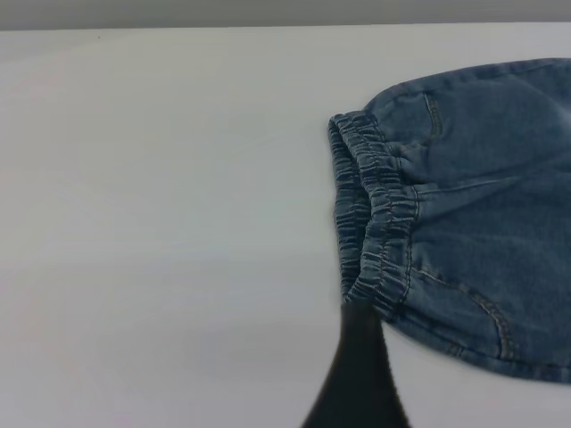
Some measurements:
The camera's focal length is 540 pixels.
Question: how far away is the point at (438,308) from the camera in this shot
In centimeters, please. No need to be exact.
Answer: Approx. 45 centimeters.

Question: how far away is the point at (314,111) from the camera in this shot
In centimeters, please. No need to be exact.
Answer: Approx. 61 centimeters.

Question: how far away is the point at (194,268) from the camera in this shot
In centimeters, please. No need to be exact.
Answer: Approx. 49 centimeters.

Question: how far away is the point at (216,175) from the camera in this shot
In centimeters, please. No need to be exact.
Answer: Approx. 55 centimeters.

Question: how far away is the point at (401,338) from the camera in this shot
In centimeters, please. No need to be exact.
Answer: Approx. 46 centimeters.

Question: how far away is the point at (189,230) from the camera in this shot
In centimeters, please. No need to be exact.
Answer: Approx. 51 centimeters.

